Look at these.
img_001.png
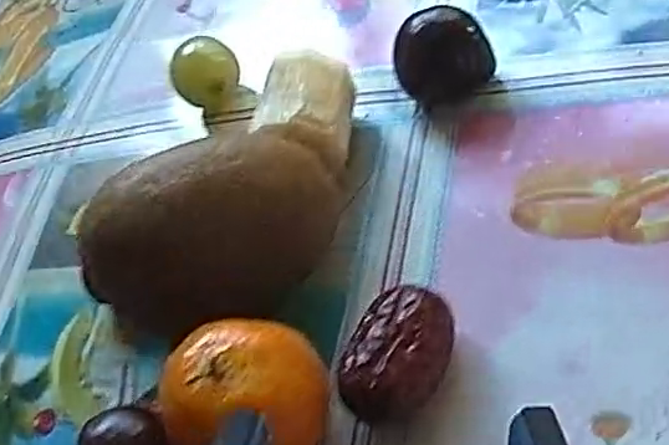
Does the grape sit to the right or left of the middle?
left
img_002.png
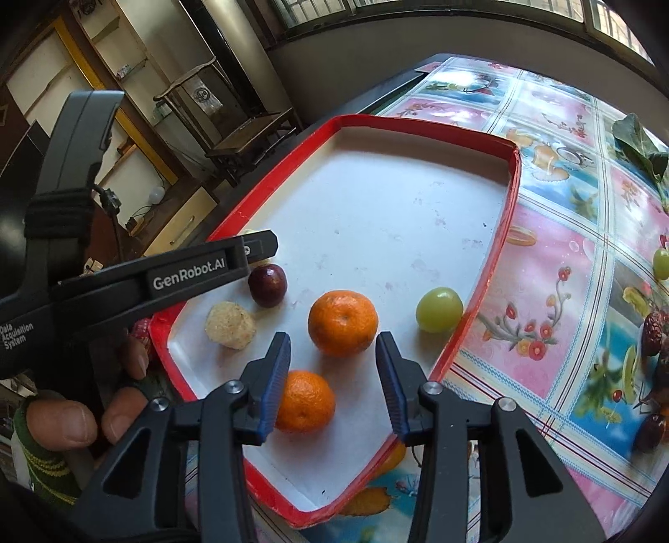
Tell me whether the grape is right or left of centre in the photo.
right
